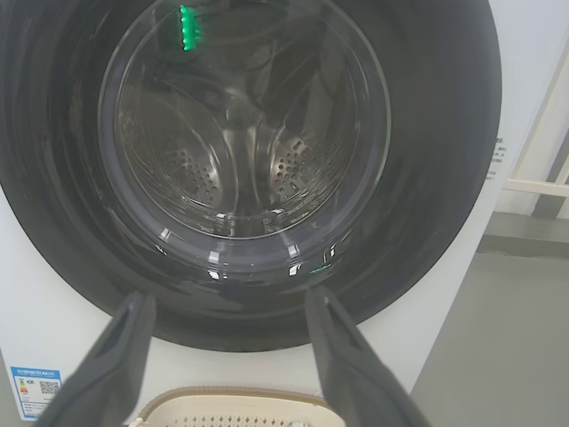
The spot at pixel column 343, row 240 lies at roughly 18 inches from the camera.
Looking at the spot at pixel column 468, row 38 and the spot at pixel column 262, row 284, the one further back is the spot at pixel column 262, row 284.
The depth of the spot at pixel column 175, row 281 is 18 inches.
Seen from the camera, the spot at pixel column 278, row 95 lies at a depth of 17 inches.
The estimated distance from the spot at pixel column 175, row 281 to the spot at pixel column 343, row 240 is 8 inches.
